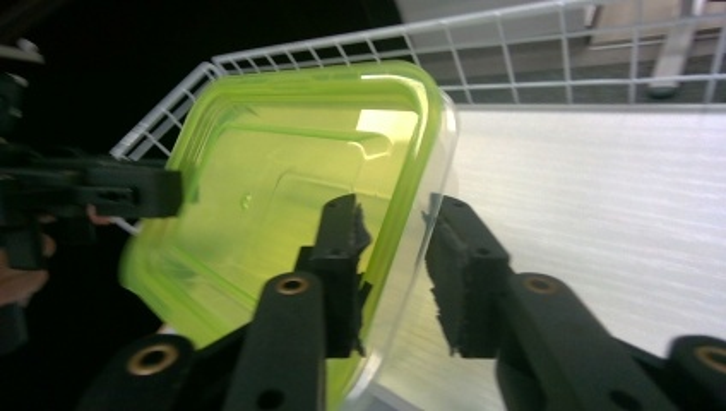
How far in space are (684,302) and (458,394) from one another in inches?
7.04

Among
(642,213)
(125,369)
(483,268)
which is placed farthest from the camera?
(642,213)

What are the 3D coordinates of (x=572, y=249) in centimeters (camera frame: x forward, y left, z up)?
(32.5, -18.6, -3.8)

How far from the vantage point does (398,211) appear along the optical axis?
4.18 inches

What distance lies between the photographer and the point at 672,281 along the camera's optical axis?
0.278 metres

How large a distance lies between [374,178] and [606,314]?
0.240m

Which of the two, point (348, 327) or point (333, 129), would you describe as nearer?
point (348, 327)

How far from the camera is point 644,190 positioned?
0.324 metres

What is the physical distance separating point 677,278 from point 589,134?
0.535 feet

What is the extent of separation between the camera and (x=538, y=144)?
0.400 m

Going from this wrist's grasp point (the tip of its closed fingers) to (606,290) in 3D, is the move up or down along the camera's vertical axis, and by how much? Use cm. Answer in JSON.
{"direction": "down", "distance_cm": 5.9}

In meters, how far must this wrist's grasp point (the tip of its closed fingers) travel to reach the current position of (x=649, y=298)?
0.273

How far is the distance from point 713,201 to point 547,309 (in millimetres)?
344

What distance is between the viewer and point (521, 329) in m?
0.061

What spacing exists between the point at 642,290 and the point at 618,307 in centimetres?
2.2

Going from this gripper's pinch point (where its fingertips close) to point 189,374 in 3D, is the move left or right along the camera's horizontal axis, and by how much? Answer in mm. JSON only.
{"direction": "left", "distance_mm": 33}

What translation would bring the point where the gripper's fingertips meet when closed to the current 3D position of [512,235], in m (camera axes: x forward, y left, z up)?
(0.246, -0.137, -0.020)

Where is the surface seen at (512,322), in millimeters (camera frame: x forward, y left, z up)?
(64, -26, -20)

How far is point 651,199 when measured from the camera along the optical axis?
317 millimetres

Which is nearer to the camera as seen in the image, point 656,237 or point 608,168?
point 656,237

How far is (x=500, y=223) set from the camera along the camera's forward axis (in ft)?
1.219

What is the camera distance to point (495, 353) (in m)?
0.076

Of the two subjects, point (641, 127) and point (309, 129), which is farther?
point (641, 127)

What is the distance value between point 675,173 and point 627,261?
0.308ft

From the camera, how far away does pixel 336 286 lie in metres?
0.075

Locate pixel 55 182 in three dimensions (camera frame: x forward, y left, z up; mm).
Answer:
(190, 158, 12)

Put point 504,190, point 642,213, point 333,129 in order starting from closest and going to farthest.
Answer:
1. point 333,129
2. point 642,213
3. point 504,190
